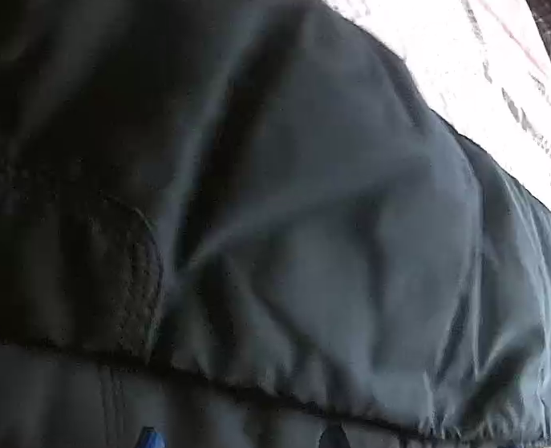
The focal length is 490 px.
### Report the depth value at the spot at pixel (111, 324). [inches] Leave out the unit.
5.0

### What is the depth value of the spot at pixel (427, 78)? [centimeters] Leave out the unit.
36.5

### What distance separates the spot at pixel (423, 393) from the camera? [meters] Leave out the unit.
0.200

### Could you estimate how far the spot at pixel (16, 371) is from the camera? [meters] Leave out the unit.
0.119

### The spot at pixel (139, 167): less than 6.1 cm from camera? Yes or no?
no

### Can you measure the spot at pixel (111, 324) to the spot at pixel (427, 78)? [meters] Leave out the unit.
0.322

